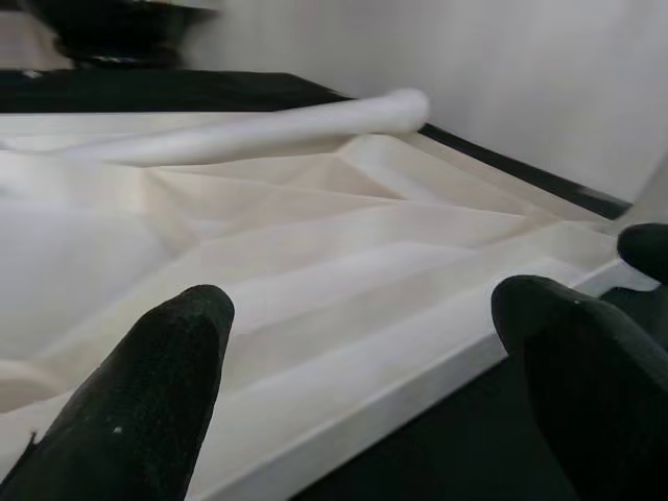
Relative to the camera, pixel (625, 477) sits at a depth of 6.1 centimetres.
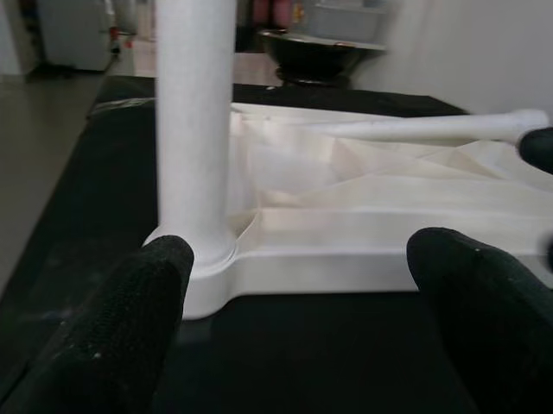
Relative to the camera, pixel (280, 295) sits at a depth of 24.6 centimetres.
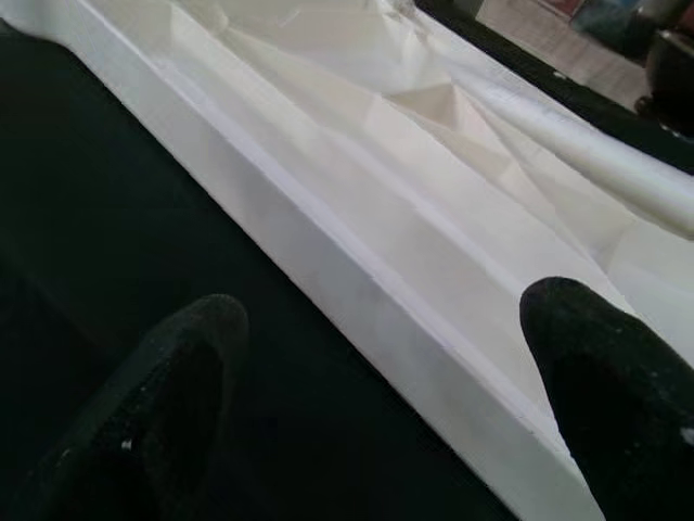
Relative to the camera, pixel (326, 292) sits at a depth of 16.5 centimetres.
